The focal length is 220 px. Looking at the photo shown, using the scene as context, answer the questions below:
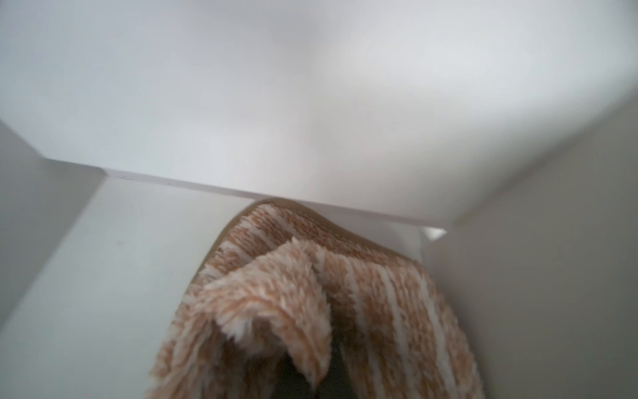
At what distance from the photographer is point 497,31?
49mm

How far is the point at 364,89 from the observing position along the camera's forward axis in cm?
6.2

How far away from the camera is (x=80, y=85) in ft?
0.25

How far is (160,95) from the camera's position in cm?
7.4

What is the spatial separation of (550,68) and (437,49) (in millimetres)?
27

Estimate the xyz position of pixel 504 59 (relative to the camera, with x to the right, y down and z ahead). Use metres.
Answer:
(0.044, -0.030, 0.052)

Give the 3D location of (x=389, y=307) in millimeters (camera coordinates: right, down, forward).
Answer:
(32, 46, 97)

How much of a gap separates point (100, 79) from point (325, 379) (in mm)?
114

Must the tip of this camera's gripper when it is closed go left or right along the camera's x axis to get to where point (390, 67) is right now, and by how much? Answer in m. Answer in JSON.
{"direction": "right", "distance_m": 0.019}

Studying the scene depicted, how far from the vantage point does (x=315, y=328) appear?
7.7 centimetres

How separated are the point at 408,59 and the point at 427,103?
0.01 m

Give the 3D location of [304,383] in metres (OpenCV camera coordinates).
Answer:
(-0.003, 0.055, 0.070)

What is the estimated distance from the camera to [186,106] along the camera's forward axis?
0.07 metres

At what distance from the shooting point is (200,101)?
0.07 meters

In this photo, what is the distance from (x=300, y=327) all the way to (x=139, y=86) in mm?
90

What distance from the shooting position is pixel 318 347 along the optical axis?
0.245ft

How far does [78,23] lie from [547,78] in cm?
12.2

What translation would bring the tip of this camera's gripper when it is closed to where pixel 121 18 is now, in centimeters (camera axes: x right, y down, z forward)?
(-5.1, -9.3, -3.7)

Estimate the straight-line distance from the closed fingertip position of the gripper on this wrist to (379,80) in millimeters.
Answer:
88

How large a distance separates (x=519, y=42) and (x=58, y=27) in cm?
11.9

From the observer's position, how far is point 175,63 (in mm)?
65
